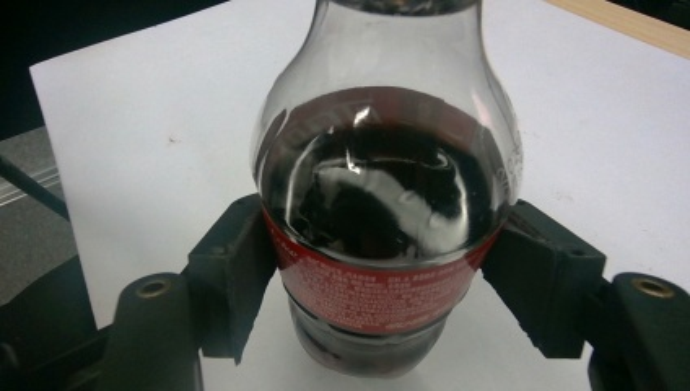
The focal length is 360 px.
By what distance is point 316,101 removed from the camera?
0.072m

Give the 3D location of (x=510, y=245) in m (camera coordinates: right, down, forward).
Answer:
(0.041, 0.012, 0.087)

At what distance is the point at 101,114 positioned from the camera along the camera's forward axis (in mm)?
305

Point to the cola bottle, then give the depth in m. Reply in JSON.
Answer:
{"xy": [389, 227], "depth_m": 0.068}

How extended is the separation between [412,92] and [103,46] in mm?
429

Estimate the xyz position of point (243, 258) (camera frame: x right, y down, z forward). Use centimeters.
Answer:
(-2.2, 1.4, 7.6)

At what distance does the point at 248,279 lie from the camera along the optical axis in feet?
0.259

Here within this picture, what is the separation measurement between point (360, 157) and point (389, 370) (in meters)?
0.083

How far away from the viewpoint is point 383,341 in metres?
0.089

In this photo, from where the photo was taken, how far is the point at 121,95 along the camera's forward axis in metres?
0.321

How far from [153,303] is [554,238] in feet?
0.267

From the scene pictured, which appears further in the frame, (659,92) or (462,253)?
(659,92)

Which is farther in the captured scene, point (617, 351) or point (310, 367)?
point (310, 367)

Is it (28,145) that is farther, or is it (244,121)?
(28,145)

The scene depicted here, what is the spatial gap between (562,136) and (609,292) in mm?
229

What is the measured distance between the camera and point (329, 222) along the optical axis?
2.72 inches

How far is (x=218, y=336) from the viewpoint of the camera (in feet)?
0.235

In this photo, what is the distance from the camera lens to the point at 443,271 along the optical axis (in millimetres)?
72
